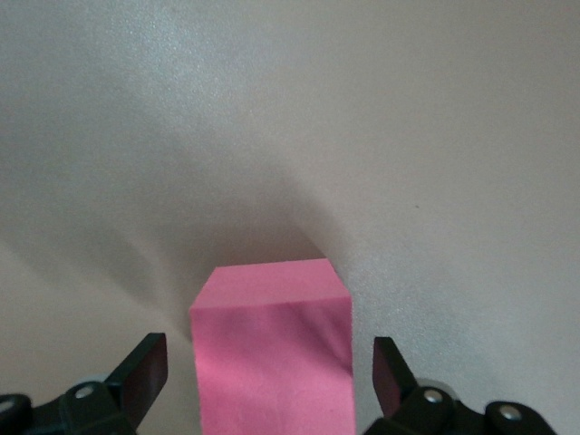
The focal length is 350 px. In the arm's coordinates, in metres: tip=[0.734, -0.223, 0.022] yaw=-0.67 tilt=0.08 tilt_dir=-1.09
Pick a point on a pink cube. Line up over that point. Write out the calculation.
Pink cube: at (272, 348)
Going straight down, the gripper lands at: (270, 354)
Offset right in the image ~ 0.001 m
Offset up in the image ~ 0.019 m
Image right, in the arm's axes = (cos(yaw), sin(yaw)) = (cos(-0.67), sin(-0.67)) = (0.784, -0.621)
Image up, in the arm's axes = (-sin(yaw), cos(yaw)) = (0.621, 0.784)
Move = offset right * image right + offset up * image up = 0.001 * (0.784, -0.621) + 0.019 * (0.621, 0.784) = (0.013, 0.014) m
Target = tip + move = (0.734, -0.223) + (0.013, 0.014) = (0.747, -0.209) m
Distance to move = sqrt(0.013**2 + 0.014**2) = 0.019 m
Already lined up (within 0.02 m)? 0.019 < 0.02, so yes
